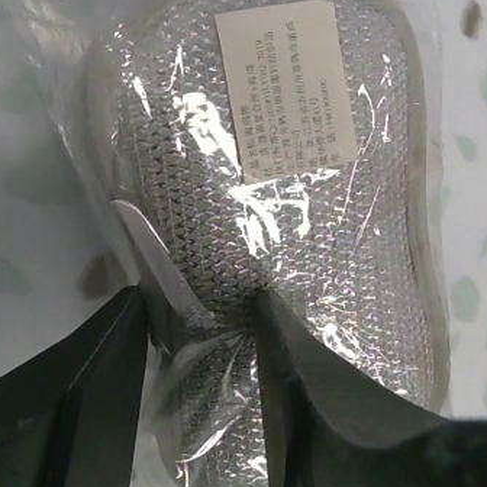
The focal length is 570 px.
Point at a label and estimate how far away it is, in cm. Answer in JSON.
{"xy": [281, 50], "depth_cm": 14.0}
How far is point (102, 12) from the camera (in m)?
0.161
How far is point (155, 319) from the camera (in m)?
0.144
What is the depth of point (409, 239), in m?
0.164
